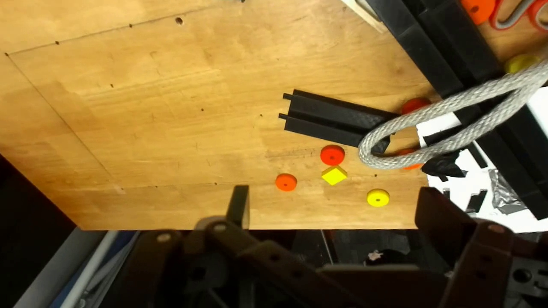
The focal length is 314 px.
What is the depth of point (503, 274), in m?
0.084
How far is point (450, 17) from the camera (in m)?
0.316
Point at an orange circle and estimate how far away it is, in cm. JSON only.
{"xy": [285, 182], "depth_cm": 54.8}
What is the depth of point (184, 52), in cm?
42.6
